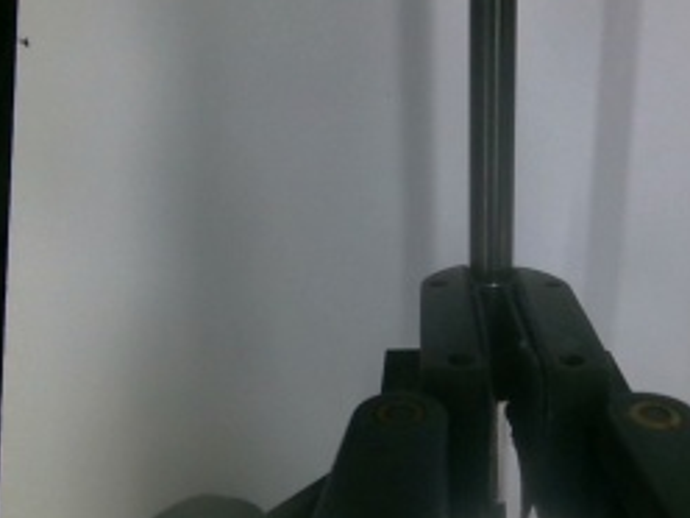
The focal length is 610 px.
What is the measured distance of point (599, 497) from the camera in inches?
2.67

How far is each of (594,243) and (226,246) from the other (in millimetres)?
92

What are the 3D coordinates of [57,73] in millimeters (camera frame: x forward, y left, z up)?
(162, 70, 46)

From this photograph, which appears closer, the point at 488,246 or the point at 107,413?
the point at 488,246

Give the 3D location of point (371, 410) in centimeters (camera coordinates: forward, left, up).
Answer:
(6.9, -0.3, -1.7)

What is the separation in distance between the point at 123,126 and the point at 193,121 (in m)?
0.018

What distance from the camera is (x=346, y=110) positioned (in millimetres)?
151

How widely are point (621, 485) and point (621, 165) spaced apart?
0.102 metres

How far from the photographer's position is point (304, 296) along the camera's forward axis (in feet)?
0.514

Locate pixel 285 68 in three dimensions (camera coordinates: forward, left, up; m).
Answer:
(0.153, 0.014, 0.046)

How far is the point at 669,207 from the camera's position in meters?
0.139

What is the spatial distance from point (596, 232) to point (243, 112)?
0.092 meters

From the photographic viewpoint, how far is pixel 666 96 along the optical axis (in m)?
0.137

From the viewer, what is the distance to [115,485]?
17.0cm

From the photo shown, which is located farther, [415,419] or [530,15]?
[530,15]

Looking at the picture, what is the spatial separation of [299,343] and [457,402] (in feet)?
0.298

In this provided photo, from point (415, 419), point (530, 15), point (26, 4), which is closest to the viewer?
point (415, 419)

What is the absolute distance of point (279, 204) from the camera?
15.6 cm

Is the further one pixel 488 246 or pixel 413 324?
pixel 413 324

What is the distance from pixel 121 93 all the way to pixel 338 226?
0.063 meters

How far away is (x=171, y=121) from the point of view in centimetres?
15.9

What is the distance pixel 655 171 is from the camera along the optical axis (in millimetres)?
139

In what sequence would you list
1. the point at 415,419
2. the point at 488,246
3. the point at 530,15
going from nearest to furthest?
1. the point at 415,419
2. the point at 488,246
3. the point at 530,15
